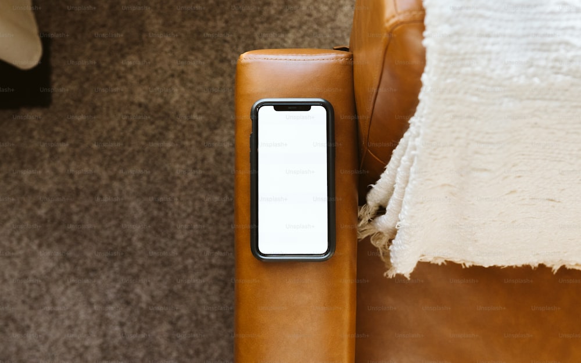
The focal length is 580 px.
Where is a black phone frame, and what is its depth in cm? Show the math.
Position in the image: (329, 178)
Edges: (293, 98), (294, 259)
Size in the image = sqrt((294 - 293)^2 + (259 - 98)^2) = 161 px
True size: about 15.5 cm
Distance = focal length * true size / size in the image = 580 * 15.5 / 161 = 55.8 cm
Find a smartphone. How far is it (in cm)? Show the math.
Position in the image: (292, 179)
Edges: (292, 99), (292, 259)
Size in the image = 259 - 99 = 160 px
True size: about 15.5 cm
Distance = focal length * true size / size in the image = 580 * 15.5 / 160 = 56.2 cm
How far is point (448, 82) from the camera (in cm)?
43.2
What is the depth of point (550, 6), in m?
0.425
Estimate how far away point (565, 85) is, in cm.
43.5
